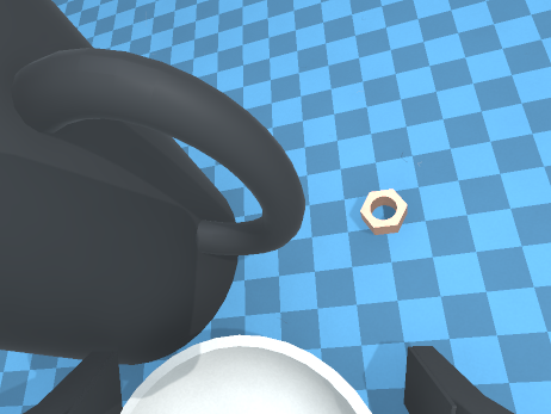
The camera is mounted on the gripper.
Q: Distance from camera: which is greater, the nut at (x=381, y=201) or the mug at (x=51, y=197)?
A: The nut
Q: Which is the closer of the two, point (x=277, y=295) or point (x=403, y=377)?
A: Point (x=403, y=377)
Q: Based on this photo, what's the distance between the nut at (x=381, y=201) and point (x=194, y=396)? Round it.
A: 0.09 meters
